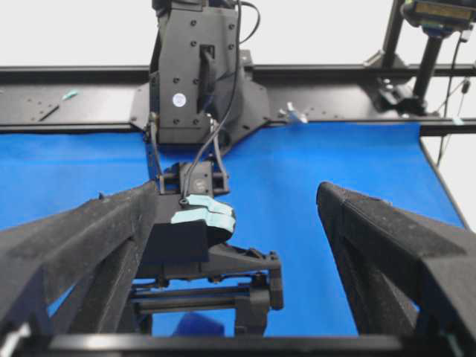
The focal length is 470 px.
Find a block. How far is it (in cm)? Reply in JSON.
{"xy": [197, 327], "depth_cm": 46.6}
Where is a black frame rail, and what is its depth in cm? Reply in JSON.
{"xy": [75, 74], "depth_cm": 80.3}
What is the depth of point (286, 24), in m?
0.976
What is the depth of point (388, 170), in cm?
64.0
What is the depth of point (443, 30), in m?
0.447
